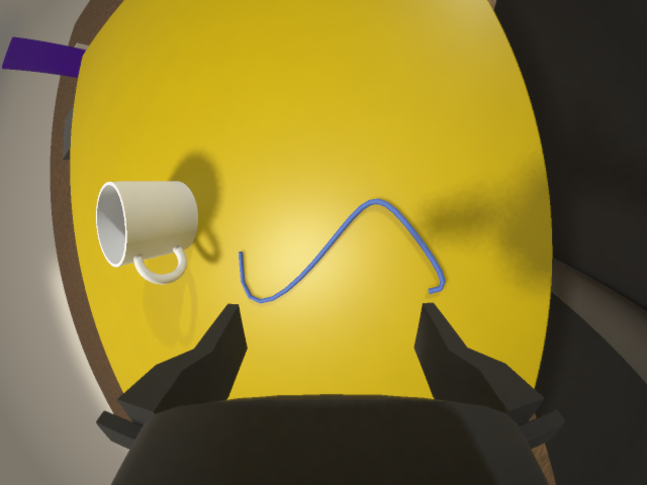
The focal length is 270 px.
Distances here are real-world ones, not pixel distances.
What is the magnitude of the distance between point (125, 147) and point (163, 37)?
0.185 meters

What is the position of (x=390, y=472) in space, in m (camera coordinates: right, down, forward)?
(0.006, 0.020, 0.017)

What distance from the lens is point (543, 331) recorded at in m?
0.162

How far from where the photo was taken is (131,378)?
0.463 metres

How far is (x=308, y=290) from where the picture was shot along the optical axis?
0.237 meters

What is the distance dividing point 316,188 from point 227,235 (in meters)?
0.110

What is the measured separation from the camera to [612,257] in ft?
1.018

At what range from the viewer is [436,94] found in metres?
0.170

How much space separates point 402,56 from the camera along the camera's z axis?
0.567 feet

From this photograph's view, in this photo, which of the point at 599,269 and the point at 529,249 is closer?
the point at 529,249

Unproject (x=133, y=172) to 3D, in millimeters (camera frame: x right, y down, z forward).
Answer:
(-286, -106, 320)

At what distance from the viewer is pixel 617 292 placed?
28.8cm

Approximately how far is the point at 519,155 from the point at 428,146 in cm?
7.3

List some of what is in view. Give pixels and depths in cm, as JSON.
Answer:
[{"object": "mug", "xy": [148, 224], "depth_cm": 21.3}]

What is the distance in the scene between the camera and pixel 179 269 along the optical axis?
0.814 feet

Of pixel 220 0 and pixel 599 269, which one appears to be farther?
pixel 599 269

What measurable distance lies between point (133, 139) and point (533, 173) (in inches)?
19.23

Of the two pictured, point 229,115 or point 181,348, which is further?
point 181,348
